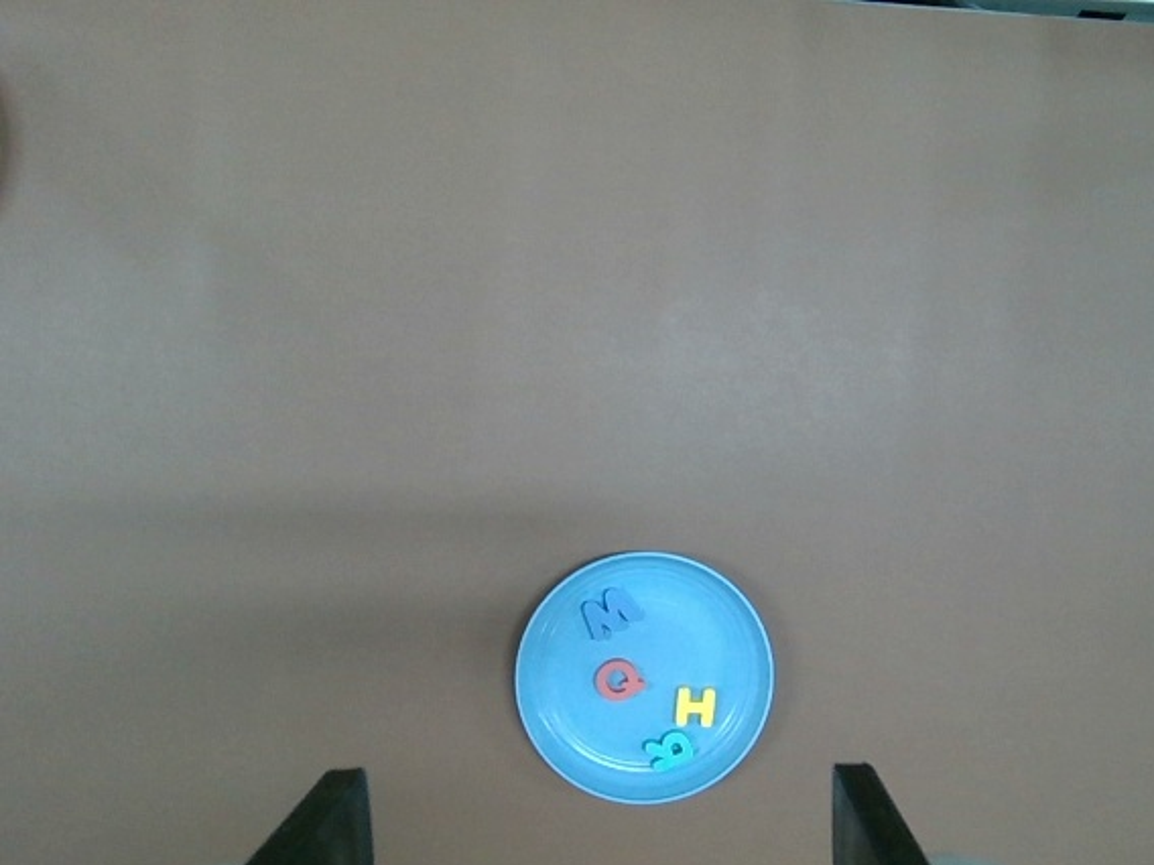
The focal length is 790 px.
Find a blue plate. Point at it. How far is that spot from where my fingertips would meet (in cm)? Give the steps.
Where the fingertips would meet: at (602, 776), depth ~ 16.4 cm
Blue plate: at (643, 671), depth ~ 61.7 cm
Ahead = object depth - fingertip depth = 61.7 - 16.4 = 45.3 cm
Right of the fingertips ~ 0.2 cm
Down from the fingertips ~ 8.2 cm
Distance = sqrt(ahead**2 + right**2 + down**2) = sqrt(45.3**2 + 0.2**2 + 8.2**2) = 46.0 cm
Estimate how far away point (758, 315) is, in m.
0.60
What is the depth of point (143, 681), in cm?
60.5
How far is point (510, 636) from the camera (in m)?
0.62
